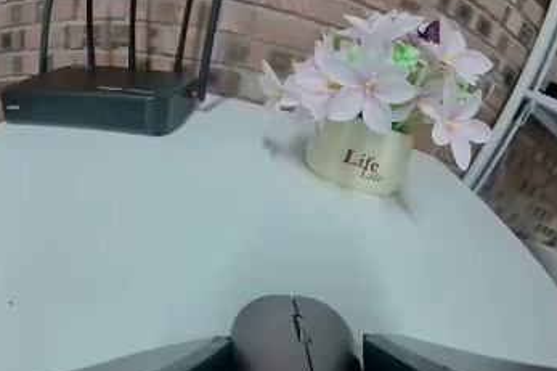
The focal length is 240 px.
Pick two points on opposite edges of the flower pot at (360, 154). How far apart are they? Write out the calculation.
True span ≈ 12.0 cm
Opposite edges: (308, 139), (406, 170)
Apparent span = √((406 - 308)² + (170 - 139)²) = 103 px
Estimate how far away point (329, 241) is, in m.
0.19
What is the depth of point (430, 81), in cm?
17.1
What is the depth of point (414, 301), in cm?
16.6
